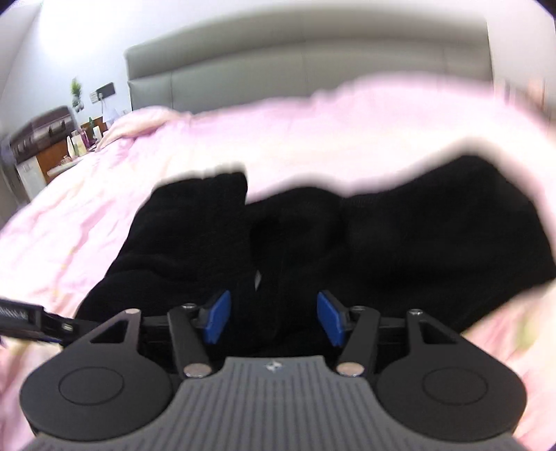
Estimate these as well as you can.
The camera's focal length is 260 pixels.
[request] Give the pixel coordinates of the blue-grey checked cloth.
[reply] Not in view
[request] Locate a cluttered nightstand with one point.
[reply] (66,156)
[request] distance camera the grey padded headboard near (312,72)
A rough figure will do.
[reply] 35 inches
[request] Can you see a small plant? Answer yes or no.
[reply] Yes
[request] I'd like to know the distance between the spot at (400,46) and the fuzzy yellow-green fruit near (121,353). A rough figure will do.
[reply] Not in this picture
